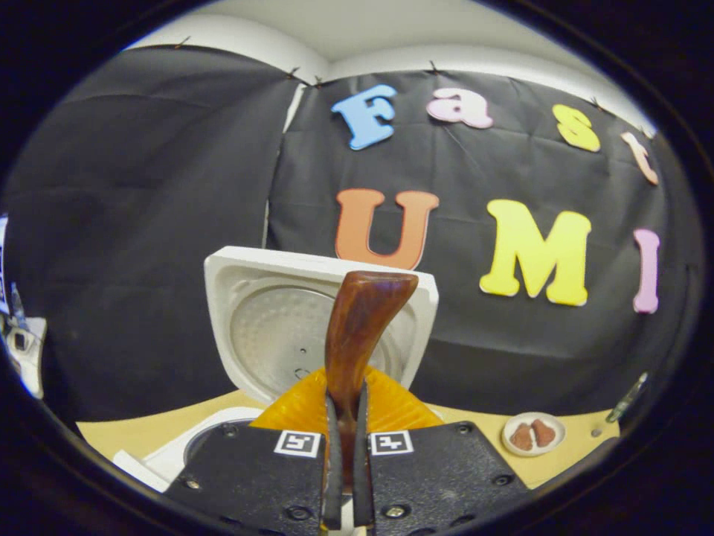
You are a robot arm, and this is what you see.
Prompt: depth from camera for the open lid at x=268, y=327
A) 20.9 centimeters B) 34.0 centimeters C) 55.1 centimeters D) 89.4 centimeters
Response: A

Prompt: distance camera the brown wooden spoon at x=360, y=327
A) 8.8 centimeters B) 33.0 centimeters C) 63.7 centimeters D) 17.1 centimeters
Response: A

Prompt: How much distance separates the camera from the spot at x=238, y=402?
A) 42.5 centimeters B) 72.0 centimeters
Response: A

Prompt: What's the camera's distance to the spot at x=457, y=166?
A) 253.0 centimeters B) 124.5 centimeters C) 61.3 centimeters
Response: C

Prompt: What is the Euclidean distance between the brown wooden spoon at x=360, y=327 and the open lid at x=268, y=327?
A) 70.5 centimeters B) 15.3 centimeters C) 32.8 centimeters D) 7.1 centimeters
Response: B

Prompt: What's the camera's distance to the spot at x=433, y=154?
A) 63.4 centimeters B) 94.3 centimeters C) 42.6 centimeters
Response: A

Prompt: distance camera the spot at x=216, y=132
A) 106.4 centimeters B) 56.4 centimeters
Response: B

